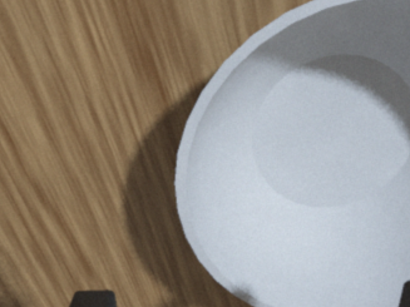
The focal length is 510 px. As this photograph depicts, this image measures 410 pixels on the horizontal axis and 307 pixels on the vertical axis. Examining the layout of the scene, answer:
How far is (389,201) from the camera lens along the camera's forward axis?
0.613 feet

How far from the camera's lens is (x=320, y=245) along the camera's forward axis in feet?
0.61

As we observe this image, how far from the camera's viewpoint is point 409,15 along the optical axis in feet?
0.48

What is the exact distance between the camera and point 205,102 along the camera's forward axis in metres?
0.14

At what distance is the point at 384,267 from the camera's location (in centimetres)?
18.0

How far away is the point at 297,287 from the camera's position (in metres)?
0.18

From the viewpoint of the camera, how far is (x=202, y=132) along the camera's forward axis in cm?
15.2

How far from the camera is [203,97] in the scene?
13.5 cm

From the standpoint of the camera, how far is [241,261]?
0.562 ft
